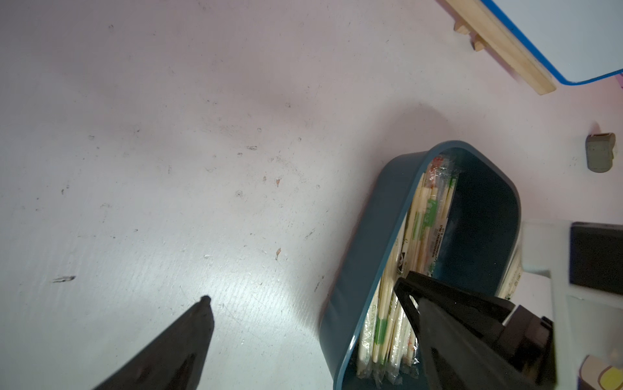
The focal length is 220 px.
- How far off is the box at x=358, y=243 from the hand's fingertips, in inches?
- I estimate 5.1 in.
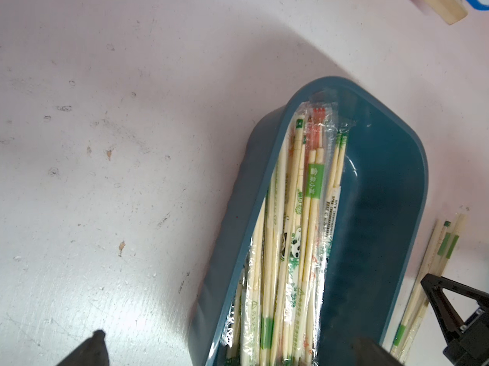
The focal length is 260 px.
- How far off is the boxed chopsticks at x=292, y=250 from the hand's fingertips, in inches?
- I estimate 5.6 in.
